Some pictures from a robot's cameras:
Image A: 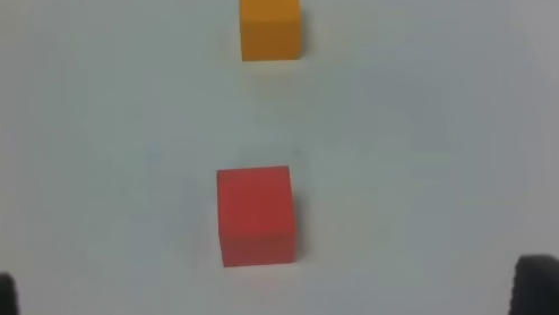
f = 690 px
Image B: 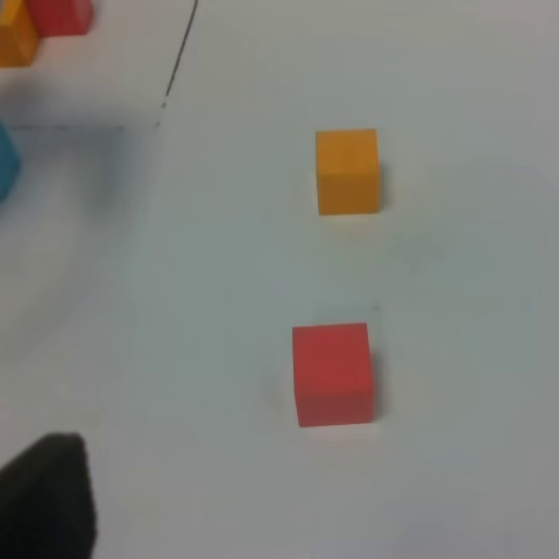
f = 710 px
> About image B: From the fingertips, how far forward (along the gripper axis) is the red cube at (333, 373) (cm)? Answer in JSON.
{"estimate_cm": 20.2}
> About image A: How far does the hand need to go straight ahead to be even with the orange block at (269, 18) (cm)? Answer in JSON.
{"estimate_cm": 32.1}
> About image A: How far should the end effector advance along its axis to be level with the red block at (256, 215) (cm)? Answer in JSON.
{"estimate_cm": 20.2}
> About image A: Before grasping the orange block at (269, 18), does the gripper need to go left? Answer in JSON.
{"estimate": false}
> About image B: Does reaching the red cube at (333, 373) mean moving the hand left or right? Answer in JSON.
{"estimate": "right"}
